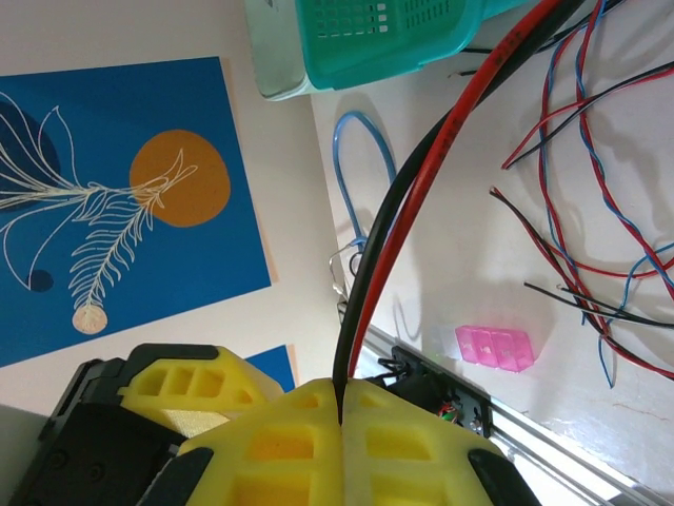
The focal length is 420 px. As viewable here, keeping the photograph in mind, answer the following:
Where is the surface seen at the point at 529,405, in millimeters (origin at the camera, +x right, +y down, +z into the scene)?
(199, 156, 421)

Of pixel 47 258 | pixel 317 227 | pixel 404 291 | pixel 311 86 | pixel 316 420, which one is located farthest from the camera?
pixel 317 227

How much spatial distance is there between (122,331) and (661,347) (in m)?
0.72

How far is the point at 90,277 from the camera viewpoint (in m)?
0.66

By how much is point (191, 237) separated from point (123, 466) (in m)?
0.59

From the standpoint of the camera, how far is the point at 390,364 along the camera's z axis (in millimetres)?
646

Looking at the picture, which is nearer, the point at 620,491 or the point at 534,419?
the point at 620,491

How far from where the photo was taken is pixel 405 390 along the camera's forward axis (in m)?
0.55

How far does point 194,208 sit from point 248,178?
0.353ft

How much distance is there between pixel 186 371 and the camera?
15.2 centimetres

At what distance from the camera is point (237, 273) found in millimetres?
760

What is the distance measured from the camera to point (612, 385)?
32.8cm

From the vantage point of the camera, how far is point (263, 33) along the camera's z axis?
58.4cm

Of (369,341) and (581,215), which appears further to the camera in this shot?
(369,341)

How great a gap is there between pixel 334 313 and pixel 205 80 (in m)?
0.50

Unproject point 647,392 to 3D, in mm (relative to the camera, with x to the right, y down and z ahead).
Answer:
(231, 103, 304)

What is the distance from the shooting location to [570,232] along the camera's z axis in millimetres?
327
